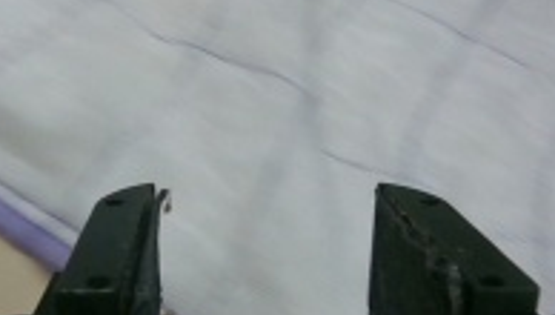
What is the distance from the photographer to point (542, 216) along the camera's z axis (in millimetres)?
206

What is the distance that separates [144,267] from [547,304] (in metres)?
0.144

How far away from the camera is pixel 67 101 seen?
181 mm

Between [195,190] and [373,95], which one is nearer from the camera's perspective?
[195,190]

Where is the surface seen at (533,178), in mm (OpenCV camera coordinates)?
(85, 7, 216)

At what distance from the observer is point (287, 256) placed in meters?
0.169

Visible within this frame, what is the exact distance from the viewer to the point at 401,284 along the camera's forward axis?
0.092 metres

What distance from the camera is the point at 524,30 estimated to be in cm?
27.3

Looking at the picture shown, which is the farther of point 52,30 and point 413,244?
point 52,30

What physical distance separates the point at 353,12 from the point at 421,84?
0.041 metres

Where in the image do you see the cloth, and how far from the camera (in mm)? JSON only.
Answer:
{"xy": [284, 115], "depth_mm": 202}

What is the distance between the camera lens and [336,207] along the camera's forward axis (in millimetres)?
184

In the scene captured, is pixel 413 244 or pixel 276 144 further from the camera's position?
pixel 276 144

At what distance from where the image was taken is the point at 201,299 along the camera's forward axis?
153 mm

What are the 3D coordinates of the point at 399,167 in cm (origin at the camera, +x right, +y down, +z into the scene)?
(3.8, 0.3, 20.2)

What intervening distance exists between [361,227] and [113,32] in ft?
0.335

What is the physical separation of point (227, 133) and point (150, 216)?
102 millimetres

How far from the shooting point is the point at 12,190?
0.157m
